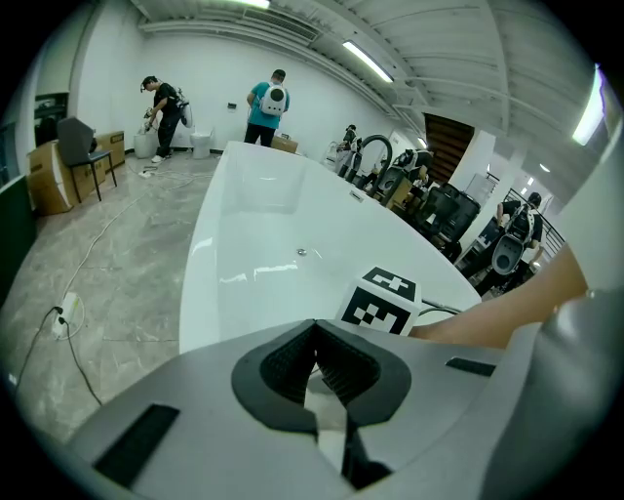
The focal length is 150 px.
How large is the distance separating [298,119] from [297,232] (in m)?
3.116

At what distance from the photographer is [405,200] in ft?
7.949

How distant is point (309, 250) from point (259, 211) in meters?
0.505

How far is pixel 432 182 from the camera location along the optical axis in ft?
9.684

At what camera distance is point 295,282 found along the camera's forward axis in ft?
2.321

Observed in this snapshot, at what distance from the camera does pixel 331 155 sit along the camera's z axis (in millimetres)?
3347

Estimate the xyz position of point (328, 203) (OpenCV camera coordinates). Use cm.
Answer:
(9.7, -29.7, 93.4)

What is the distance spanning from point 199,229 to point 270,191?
3.401 ft

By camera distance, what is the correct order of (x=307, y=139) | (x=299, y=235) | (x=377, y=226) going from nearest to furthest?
(x=377, y=226) → (x=299, y=235) → (x=307, y=139)

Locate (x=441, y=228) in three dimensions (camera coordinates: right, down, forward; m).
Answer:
(2.033, -0.336, 1.901)

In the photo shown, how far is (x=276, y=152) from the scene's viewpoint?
3.323 ft

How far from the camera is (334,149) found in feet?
10.841

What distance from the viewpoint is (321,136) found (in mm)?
3034

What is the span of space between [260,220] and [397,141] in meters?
5.449

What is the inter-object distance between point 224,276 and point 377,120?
5067mm

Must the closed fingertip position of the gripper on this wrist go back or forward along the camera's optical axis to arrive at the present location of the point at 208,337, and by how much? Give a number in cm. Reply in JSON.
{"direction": "back", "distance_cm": 2.1}

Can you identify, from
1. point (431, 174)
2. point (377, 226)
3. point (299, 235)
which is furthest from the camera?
point (431, 174)

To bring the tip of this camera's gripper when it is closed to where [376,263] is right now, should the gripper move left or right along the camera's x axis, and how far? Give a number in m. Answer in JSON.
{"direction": "right", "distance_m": 0.284}

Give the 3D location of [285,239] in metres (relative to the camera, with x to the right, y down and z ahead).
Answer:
(-0.180, -0.061, 0.935)

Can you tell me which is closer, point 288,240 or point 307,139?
point 288,240

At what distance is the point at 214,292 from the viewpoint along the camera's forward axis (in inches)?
4.65

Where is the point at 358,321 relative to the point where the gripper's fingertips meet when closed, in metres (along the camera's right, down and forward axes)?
(0.031, 0.010, 0.008)

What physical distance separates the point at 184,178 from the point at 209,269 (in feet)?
6.606

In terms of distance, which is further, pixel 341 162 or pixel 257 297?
pixel 341 162

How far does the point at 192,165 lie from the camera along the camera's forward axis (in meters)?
1.646

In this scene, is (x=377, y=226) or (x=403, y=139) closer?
(x=377, y=226)

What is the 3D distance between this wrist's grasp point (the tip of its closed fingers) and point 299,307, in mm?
543
